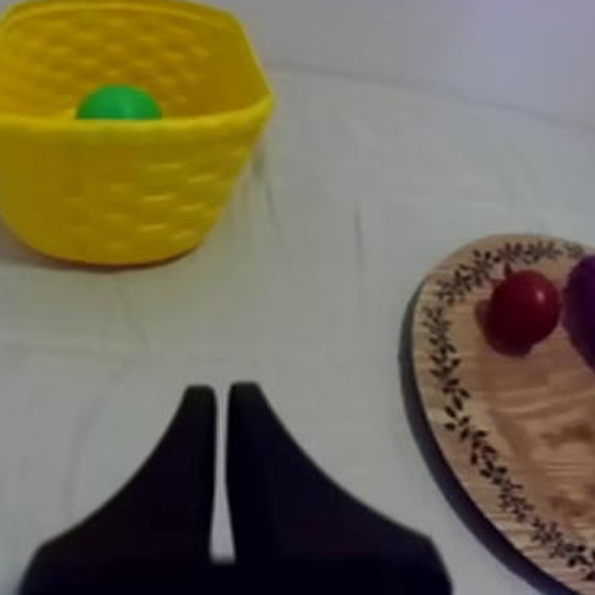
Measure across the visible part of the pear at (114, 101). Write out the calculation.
Actual size ≈ 5.5 cm
Endpoints: (82, 101), (156, 101)
Size in the image = 156 − 82 = 74 px
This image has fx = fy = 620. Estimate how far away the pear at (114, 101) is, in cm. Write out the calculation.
Distance = focal length × actual size ÷ size in the image = 620 × 5.5 ÷ 74 = 46.1 cm
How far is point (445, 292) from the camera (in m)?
0.412
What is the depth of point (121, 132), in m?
0.313
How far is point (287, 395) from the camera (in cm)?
36.2
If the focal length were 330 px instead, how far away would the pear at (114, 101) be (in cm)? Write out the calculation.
Distance = focal length × actual size ÷ size in the image = 330 × 5.5 ÷ 74 = 24.5 cm
